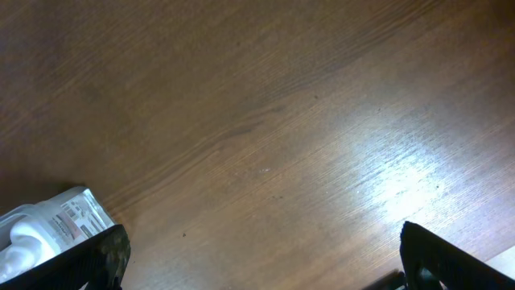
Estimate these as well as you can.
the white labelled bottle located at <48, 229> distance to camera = 26.9 centimeters
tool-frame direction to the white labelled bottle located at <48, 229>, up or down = Down
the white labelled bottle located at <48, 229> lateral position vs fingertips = Left by 21.6 centimeters
